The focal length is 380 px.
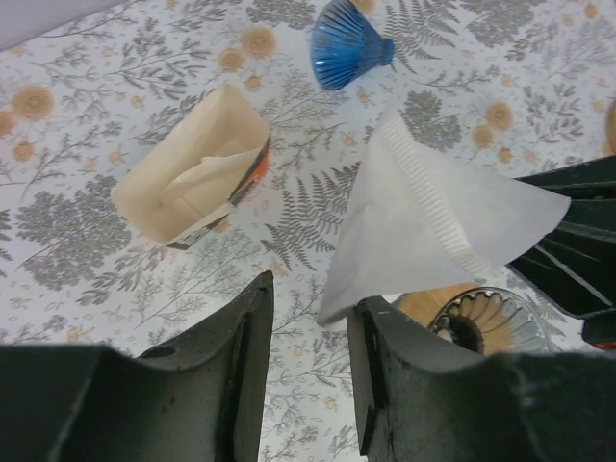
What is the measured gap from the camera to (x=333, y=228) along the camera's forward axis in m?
0.446

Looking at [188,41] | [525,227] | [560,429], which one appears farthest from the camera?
[188,41]

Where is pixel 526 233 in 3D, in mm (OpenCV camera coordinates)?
(77, 0, 136)

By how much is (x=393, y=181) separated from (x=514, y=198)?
0.047 meters

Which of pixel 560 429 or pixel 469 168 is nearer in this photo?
pixel 560 429

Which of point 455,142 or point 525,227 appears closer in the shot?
point 525,227

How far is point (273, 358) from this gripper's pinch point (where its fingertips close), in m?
0.297

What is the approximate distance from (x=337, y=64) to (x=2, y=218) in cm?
40.9

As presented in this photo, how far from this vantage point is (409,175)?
0.134 m

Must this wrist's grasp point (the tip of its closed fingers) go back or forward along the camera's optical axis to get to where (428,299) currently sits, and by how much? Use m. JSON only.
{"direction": "forward", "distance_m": 0.194}

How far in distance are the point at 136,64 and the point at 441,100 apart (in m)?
0.376

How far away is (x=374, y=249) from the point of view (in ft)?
0.443

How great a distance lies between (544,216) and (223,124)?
0.306 metres

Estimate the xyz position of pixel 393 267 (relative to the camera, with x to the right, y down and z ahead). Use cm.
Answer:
(2.8, 1.2, 13.3)

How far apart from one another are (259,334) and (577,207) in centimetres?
11.8

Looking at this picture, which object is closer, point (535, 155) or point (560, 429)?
point (560, 429)

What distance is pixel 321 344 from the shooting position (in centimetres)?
42.8

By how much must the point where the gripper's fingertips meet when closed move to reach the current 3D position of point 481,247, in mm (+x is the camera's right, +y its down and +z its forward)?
(61, -14, -17)

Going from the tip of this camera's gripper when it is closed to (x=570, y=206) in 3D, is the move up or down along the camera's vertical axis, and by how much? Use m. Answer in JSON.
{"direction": "up", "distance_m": 0.029}

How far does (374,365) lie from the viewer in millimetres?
83

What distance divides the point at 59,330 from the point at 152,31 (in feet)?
1.147

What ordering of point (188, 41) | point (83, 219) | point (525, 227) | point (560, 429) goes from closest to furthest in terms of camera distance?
point (560, 429) < point (525, 227) < point (83, 219) < point (188, 41)

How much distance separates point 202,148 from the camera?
36.7cm

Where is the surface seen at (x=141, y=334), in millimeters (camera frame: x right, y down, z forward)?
(-183, 109, 399)

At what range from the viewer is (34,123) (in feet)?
1.331

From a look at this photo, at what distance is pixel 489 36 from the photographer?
51.2 centimetres

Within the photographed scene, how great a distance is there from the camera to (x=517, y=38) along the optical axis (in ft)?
1.704
